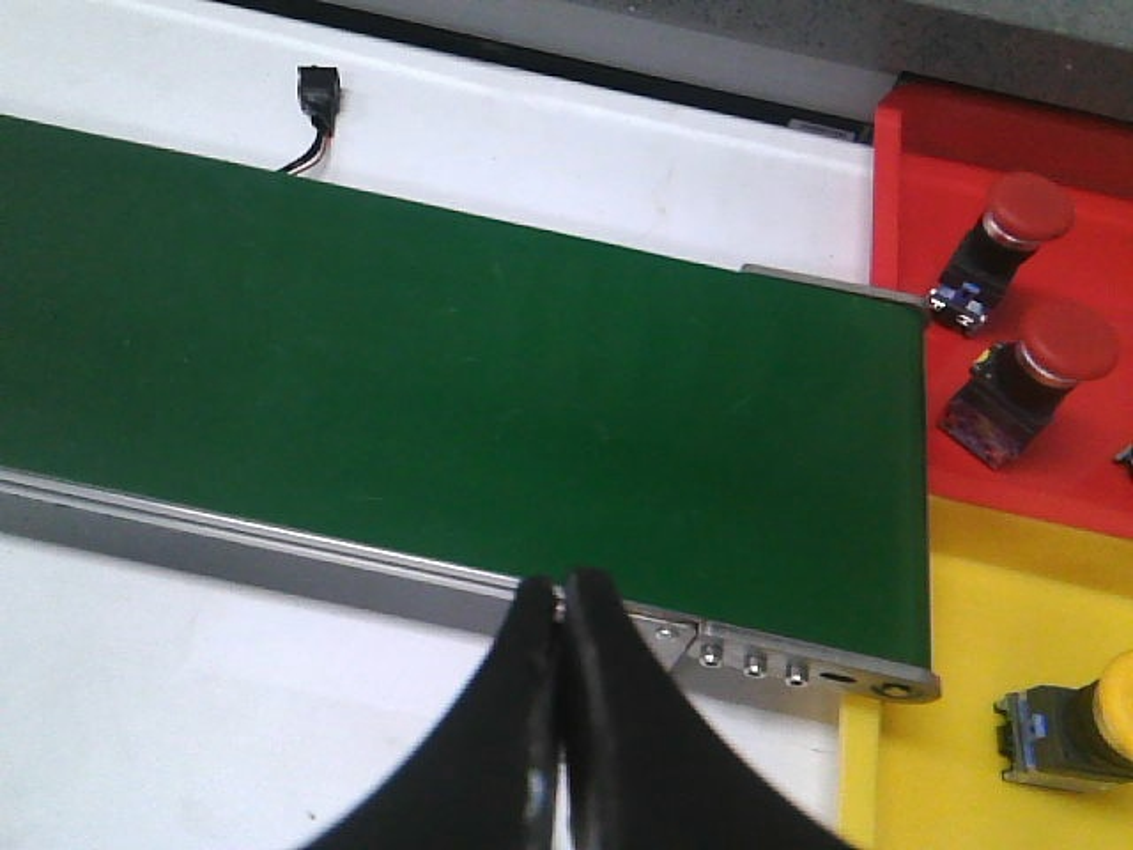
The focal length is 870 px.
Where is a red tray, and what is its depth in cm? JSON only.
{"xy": [949, 140], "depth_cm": 48.6}
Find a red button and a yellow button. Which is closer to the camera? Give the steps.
Red button: at (1029, 204), depth: about 37.9 cm
Yellow button: at (1116, 686), depth: about 27.5 cm
Compare the depths: 27.5 < 37.9
Closer to the camera: yellow button
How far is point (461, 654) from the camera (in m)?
0.340
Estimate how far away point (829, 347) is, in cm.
34.3
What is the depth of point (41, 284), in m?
0.326
